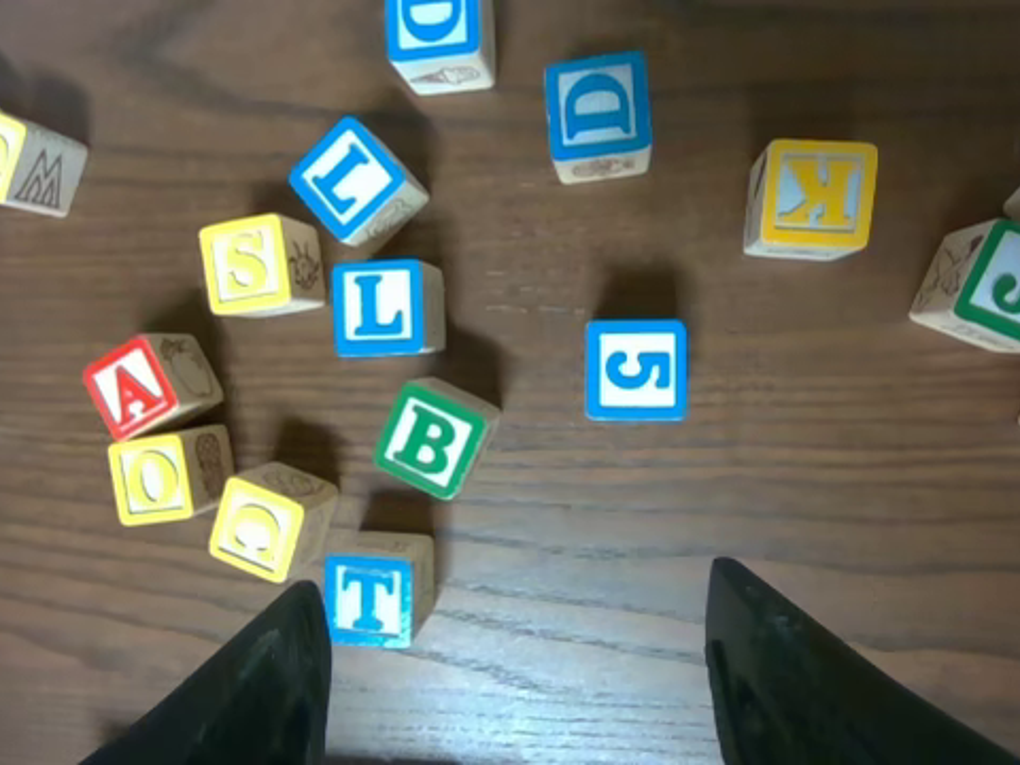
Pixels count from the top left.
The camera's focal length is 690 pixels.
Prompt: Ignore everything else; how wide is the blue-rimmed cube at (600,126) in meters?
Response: About 0.030m.

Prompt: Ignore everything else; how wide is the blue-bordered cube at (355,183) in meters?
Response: About 0.037m.

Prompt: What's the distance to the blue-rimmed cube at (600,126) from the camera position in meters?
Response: About 0.208m.

